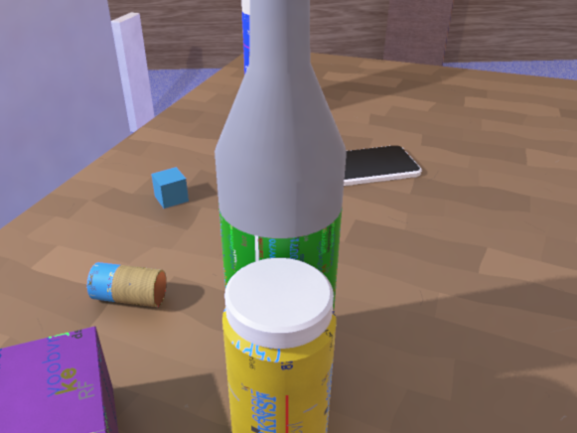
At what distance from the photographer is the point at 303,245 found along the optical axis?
30.8 centimetres

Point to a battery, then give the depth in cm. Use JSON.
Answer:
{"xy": [127, 284], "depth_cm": 44.9}

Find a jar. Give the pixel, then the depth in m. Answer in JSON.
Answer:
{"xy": [279, 361], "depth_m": 0.268}

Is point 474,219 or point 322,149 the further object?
point 474,219

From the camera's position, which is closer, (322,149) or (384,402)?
(322,149)

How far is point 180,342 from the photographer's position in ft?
1.423

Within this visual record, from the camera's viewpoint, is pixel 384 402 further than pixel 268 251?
Yes

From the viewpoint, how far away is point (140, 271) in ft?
1.493

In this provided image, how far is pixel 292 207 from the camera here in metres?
0.291

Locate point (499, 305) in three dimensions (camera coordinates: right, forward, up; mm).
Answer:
(179, 476, -76)

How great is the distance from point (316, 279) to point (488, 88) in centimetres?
70.3

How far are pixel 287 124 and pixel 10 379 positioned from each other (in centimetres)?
22.9

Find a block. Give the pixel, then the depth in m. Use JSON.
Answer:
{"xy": [170, 188], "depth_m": 0.585}

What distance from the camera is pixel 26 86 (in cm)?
98.5

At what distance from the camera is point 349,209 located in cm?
59.6

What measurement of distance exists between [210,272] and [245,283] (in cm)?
22.7

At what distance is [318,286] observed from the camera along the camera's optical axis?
0.285m

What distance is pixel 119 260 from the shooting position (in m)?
0.518

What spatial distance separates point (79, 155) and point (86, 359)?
929mm

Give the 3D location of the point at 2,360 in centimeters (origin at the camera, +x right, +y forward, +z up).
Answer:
(-18.3, 33.0, -9.2)
